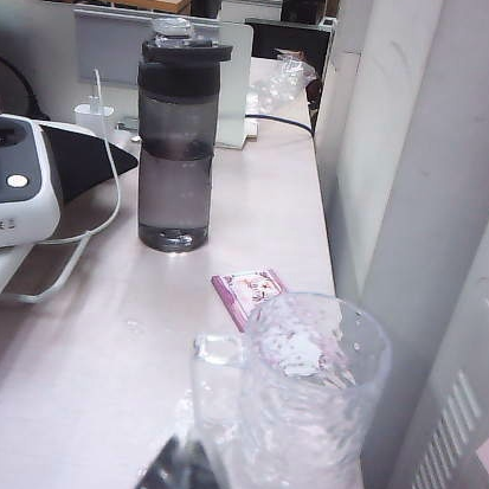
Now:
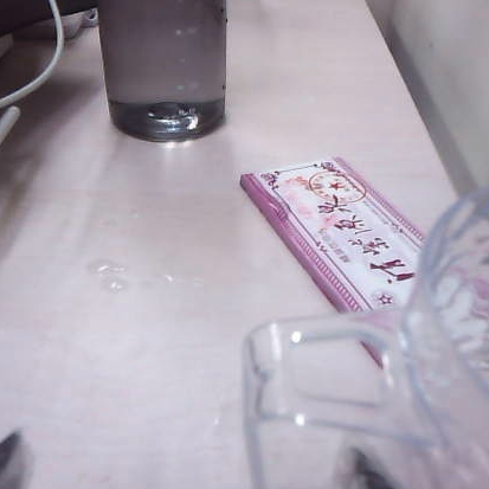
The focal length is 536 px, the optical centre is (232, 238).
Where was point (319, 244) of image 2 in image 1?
[248, 318]
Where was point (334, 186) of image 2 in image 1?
[264, 286]
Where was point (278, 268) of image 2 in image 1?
[225, 328]
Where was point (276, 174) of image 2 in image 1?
[232, 277]
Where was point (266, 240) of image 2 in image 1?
[221, 314]
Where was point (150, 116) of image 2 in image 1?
[162, 236]
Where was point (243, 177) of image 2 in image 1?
[213, 277]
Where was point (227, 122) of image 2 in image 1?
[208, 242]
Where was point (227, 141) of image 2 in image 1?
[207, 254]
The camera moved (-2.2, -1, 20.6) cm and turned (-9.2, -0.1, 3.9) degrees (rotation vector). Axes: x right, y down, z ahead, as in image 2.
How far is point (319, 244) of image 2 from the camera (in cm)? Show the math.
In image 1: (248, 318)
Lens distortion: small
Without the rotation = (248, 318) rotated by (9.2, 0.1, -3.9) degrees = (251, 230)
Shift in x = 251 - 319 = -68 px
Pixels from centre = 251 - 232 = 19 px
Depth = (focal length * move right - pixels from centre * move ahead) / shift = (536 * (-2.2) - 19 * 20.6) / (-68) = (-1179.2 - 391.4) / (-68) = -1570.6 / (-68) = 23.1 cm
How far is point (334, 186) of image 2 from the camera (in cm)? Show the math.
In image 1: (264, 286)
Lens distortion: small
Without the rotation = (264, 286) rotated by (9.2, 0.1, -3.9) degrees = (265, 197)
Shift in x = 265 - 334 = -69 px
Pixels from centre = 265 - 232 = 33 px
Depth = (focal length * move right - pixels from centre * move ahead) / shift = (536 * (-2.2) - 33 * 20.6) / (-69) = (-1179.2 - 679.8) / (-69) = -1859 / (-69) = 26.9 cm
